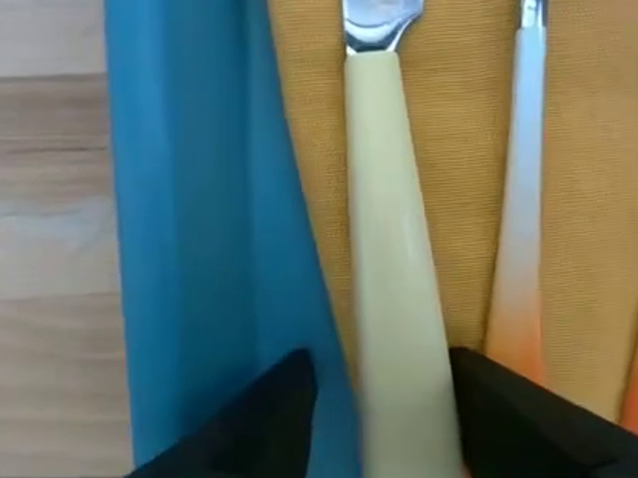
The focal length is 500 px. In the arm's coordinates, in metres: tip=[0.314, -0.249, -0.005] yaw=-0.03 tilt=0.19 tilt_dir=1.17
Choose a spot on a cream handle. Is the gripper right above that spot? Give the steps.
Cream handle: at (406, 441)
Going straight down, the gripper lands at: (375, 363)
Offset right in the picture ~ 0.001 m
Offset up in the picture ~ -0.007 m
Picture right, in the arm's axes = (cos(yaw), sin(yaw)) = (cos(-0.03), sin(-0.03)) = (1.000, -0.030)
Picture up, in the arm's axes = (-sin(yaw), cos(yaw)) = (0.030, 1.000)
Move = offset right * picture right + offset up * picture up = 0.001 * (1.000, -0.030) + (-0.007) * (0.030, 1.000) = (0.001, -0.007) m
Target = tip + move = (0.314, -0.249) + (0.001, -0.007) = (0.315, -0.256) m
Length of the move = sqrt(0.001**2 + (-0.007)**2) = 0.007 m
Lined up (within 0.02 m)? 0.007 < 0.02, so yes
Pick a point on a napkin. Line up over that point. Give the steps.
Napkin: at (586, 179)
Going straight down, the gripper lands at: (375, 363)
Offset right in the picture ~ 0.037 m
Offset up in the picture ~ 0.039 m
Picture right, in the arm's axes = (cos(yaw), sin(yaw)) = (cos(-0.03), sin(-0.03)) = (1.000, -0.030)
Picture up, in the arm's axes = (-sin(yaw), cos(yaw)) = (0.030, 1.000)
Move = offset right * picture right + offset up * picture up = 0.037 * (1.000, -0.030) + 0.039 * (0.030, 1.000) = (0.038, 0.038) m
Target = tip + move = (0.314, -0.249) + (0.038, 0.038) = (0.352, -0.211) m
Length of the move = sqrt(0.038**2 + 0.038**2) = 0.054 m
Lined up before moving (within 0.02 m)? 0.054 >= 0.02, so no
